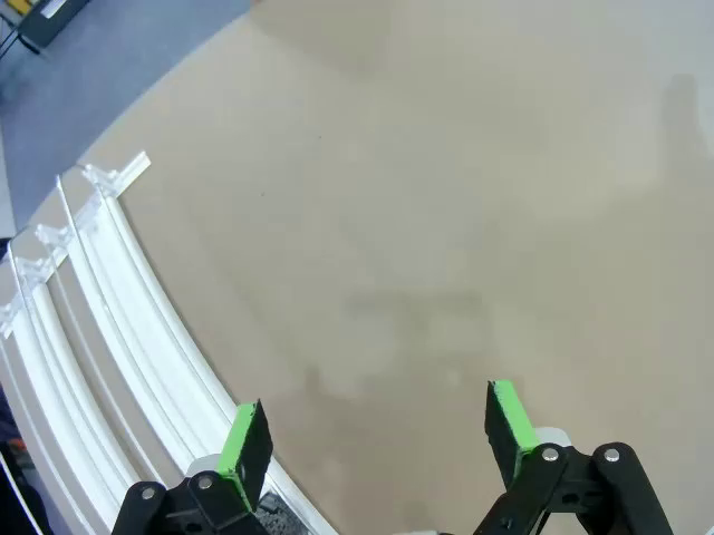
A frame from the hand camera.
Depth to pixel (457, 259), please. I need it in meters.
It's roughly 0.244 m from the lens.

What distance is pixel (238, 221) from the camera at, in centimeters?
It's roughly 26.7 cm from the lens.

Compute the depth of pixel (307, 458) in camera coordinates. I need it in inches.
Looks like 9.5 in.

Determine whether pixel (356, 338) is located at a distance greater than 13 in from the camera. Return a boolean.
False

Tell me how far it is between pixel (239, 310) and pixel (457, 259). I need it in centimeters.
About 14.6 cm.

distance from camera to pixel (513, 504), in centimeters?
Close to 7.7 cm.

